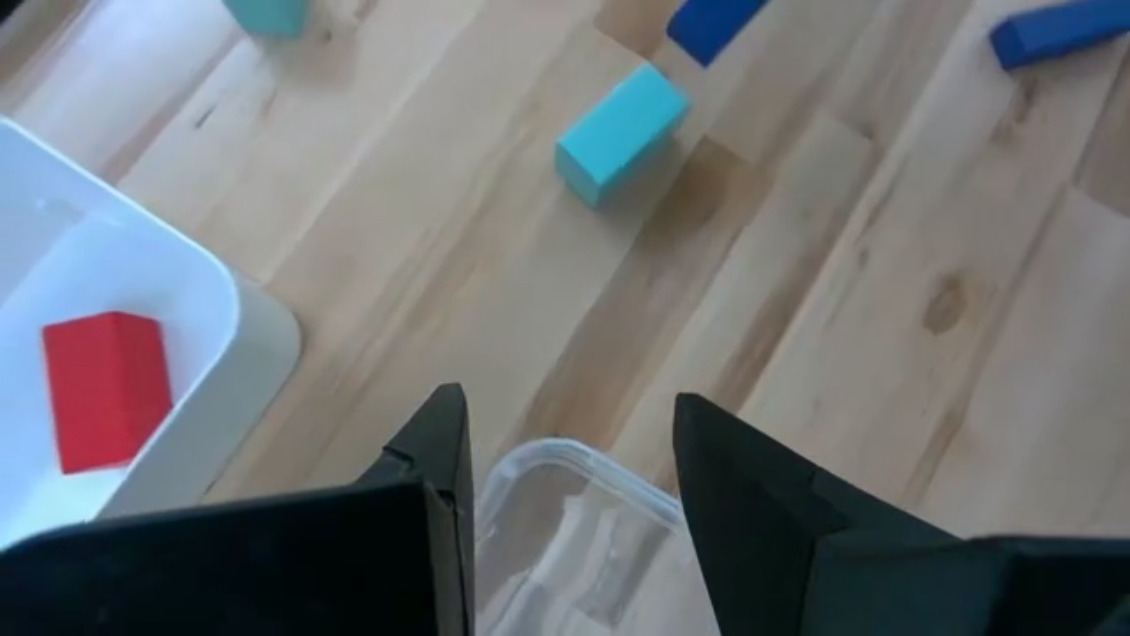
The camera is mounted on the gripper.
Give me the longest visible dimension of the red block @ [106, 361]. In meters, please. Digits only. 0.062
